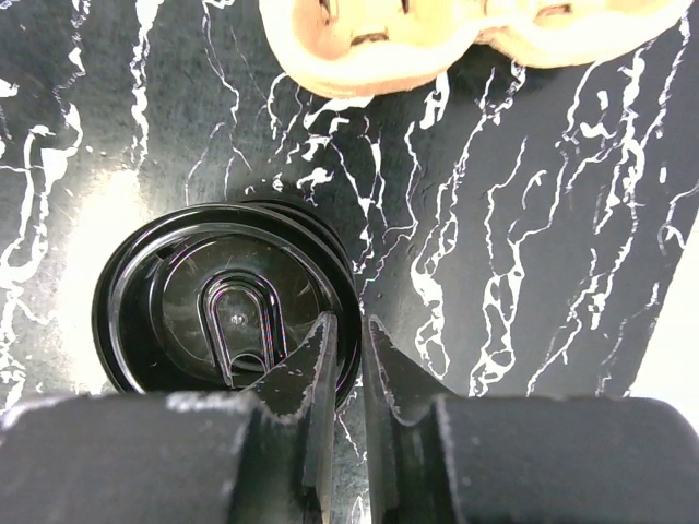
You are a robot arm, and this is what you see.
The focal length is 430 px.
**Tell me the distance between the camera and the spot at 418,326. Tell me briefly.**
Close to 29.6 centimetres.

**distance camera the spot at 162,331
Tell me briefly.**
I'd estimate 15.5 centimetres.

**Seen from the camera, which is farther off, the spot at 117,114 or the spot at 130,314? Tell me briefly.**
The spot at 117,114 is farther.

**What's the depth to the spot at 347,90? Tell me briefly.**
The depth is 21.1 centimetres.

